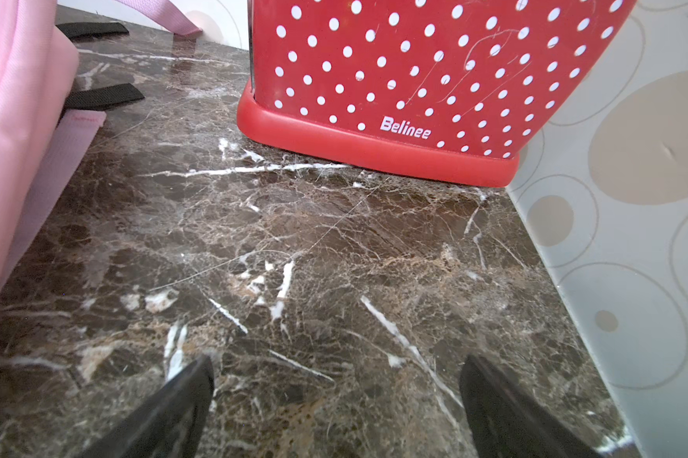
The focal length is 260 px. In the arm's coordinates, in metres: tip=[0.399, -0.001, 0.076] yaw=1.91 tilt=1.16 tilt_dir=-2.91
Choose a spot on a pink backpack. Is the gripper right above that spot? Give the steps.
Pink backpack: pixel (25, 96)
Going straight down, the gripper lands at: (311, 399)
Offset right in the picture ≈ -0.162 m
Offset up in the picture ≈ 0.106 m
Picture right, in the arm's axes = (cos(yaw), sin(yaw)) = (cos(1.91), sin(1.91)) = (-0.333, 0.943)
Picture up, in the arm's axes = (-sin(yaw), cos(yaw)) = (-0.943, -0.333)
Move = offset right · picture right + offset up · picture up = -0.162 · (-0.333, 0.943) + 0.106 · (-0.943, -0.333) = (-0.046, -0.188) m
New position = tip + move = (0.399, -0.001) + (-0.046, -0.188) = (0.353, -0.189) m
Distance to move = √((-0.046)² + (-0.188)²) = 0.194 m
Lined up (within 0.02 m)? 0.194 ≥ 0.02, so no
